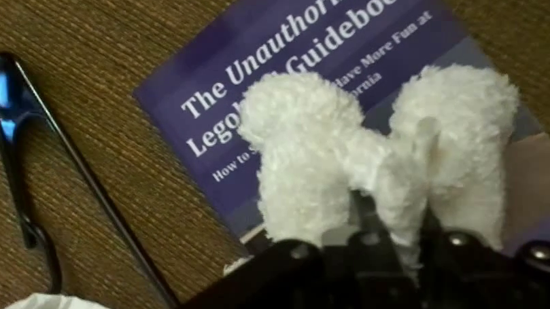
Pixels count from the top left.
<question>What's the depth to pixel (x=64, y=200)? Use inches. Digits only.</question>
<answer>12</answer>
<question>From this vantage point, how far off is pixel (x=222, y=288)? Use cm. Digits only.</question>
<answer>11</answer>
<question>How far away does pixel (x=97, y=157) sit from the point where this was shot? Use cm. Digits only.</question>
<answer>29</answer>
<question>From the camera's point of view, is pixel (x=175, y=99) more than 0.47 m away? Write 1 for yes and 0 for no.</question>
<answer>0</answer>
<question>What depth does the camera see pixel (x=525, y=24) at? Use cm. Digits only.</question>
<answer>24</answer>
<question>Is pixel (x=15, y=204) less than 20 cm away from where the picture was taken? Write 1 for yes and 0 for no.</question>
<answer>0</answer>
